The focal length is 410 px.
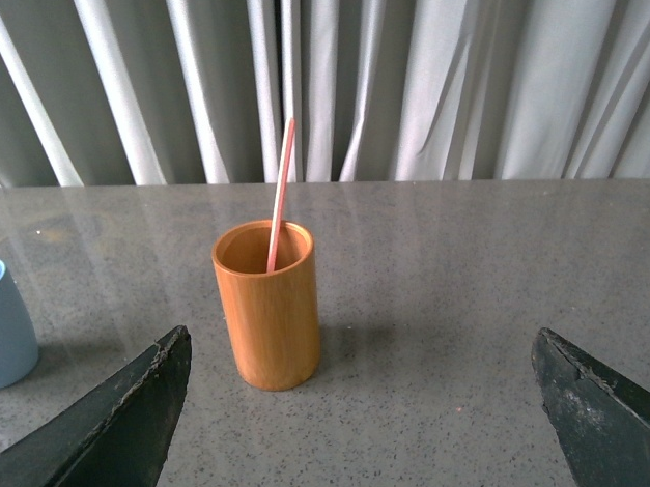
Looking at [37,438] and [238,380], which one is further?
[238,380]

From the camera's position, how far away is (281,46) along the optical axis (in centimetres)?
59.8

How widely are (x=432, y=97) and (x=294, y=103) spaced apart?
0.21 meters

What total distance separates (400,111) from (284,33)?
21.6 centimetres

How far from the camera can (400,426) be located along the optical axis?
33.2 centimetres

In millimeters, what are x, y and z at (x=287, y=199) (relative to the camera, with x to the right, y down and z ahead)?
(-60, -71, 665)

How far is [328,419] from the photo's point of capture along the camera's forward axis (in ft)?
1.11

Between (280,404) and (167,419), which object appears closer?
(167,419)

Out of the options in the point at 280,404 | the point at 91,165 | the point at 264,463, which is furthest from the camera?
the point at 91,165

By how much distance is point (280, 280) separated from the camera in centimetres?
30.0

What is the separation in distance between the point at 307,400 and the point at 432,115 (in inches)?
18.41

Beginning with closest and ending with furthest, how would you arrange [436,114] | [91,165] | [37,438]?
[37,438] < [436,114] < [91,165]

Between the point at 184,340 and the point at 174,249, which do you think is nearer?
the point at 184,340

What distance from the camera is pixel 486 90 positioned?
2.065ft

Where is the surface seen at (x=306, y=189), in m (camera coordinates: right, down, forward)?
(-0.031, -0.091, 0.696)

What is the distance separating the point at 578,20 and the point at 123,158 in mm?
739

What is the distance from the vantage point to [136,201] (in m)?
0.68

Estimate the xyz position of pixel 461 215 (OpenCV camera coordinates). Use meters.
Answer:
(0.203, -0.042, 0.612)

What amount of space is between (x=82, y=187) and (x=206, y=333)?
18.39 inches

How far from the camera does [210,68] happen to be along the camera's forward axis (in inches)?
24.33

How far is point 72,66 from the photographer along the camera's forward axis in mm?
652

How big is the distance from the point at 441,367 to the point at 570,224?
34.9 centimetres

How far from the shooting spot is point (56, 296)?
481 mm
